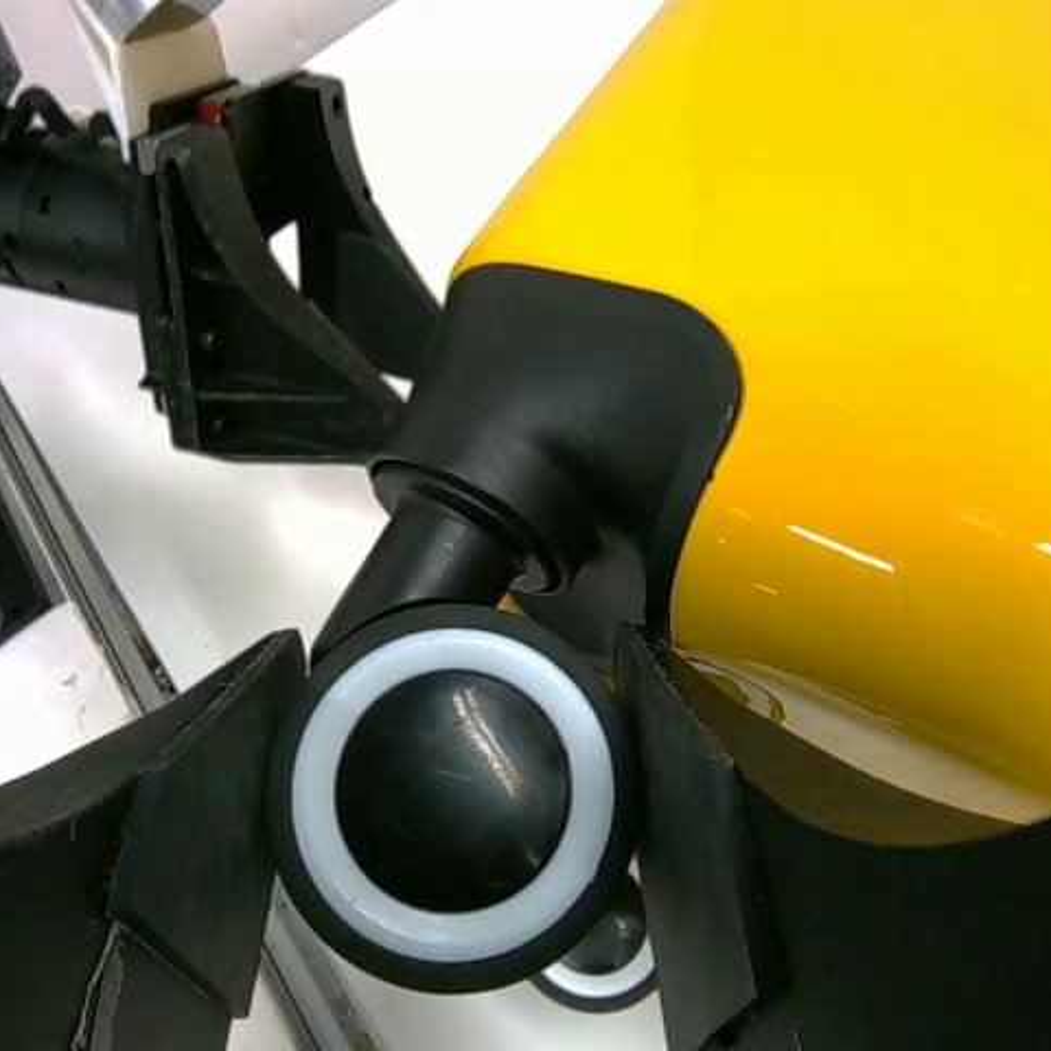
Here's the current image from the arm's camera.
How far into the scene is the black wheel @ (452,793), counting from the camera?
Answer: It's 11.7 cm away.
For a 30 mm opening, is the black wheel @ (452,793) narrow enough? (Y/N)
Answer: N
